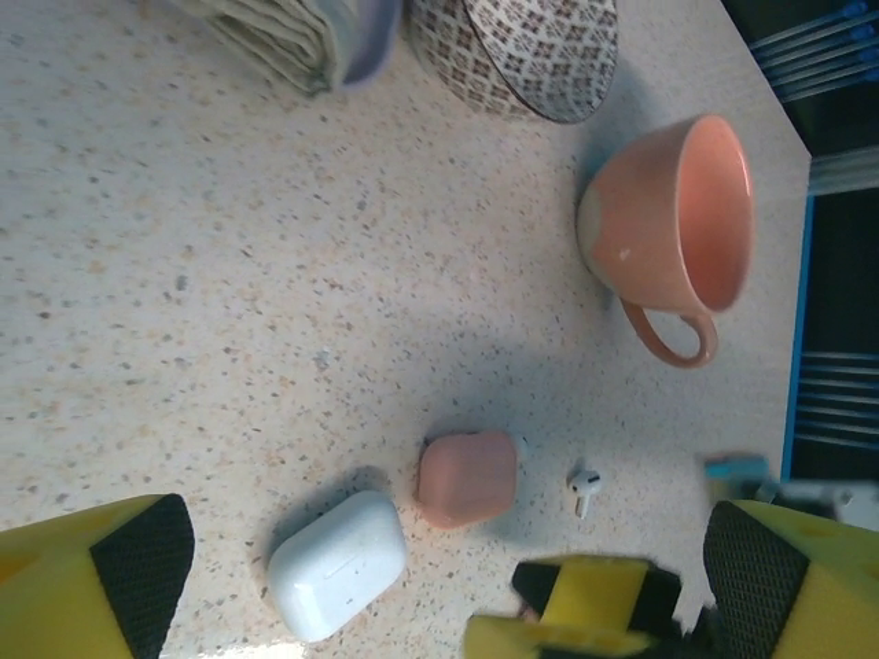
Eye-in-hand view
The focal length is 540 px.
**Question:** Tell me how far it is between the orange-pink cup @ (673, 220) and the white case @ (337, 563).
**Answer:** 230 mm

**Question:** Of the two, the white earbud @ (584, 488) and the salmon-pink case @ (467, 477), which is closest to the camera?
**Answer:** The salmon-pink case

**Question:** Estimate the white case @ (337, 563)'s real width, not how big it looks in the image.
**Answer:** 58 mm

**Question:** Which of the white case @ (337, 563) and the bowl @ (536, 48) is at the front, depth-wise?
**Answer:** The white case

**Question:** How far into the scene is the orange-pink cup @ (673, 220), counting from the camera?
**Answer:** 277 mm

